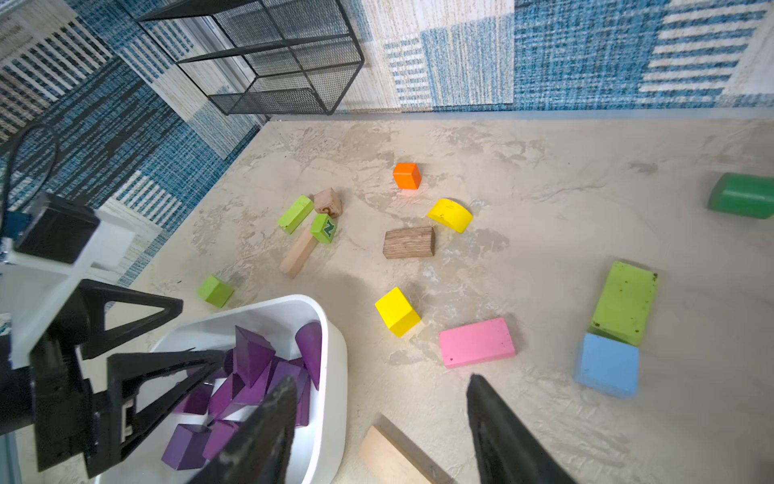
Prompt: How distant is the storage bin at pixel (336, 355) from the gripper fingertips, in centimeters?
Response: 17.4 cm in a straight line.

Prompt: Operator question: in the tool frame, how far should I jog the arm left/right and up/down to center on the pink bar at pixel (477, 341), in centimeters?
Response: To line the gripper up with the pink bar at pixel (477, 341) in its own frame, it should move 8.3 cm right and 9.5 cm down.

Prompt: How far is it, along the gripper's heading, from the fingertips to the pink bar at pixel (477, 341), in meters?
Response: Estimated 0.117 m.

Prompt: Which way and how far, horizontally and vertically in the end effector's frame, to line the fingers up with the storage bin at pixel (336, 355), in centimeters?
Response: The alignment correction needed for the storage bin at pixel (336, 355) in the tool frame is 4.5 cm left and 11.7 cm down.

